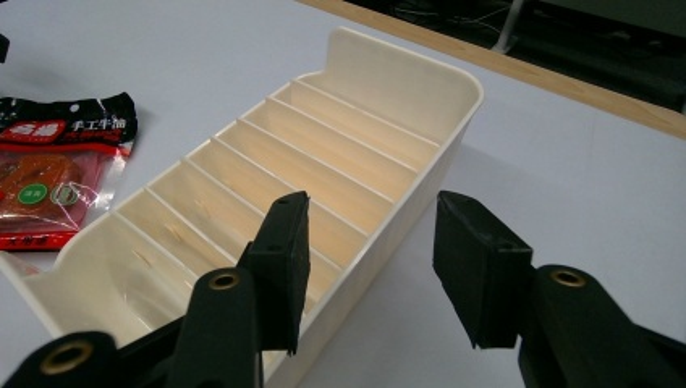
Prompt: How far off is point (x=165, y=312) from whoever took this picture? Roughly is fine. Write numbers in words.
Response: Twenty-one centimetres.

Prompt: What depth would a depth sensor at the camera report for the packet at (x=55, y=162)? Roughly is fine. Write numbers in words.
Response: Twenty-seven centimetres.

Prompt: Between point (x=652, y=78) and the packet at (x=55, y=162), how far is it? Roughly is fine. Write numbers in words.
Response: Two hundred two centimetres.

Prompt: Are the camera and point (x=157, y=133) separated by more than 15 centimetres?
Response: Yep.

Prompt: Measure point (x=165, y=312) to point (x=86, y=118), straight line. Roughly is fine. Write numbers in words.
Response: Twenty-one centimetres.

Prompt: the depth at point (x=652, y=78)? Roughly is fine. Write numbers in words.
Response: One hundred forty-nine centimetres.

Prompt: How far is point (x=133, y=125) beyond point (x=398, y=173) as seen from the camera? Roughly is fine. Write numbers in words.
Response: Nine centimetres.

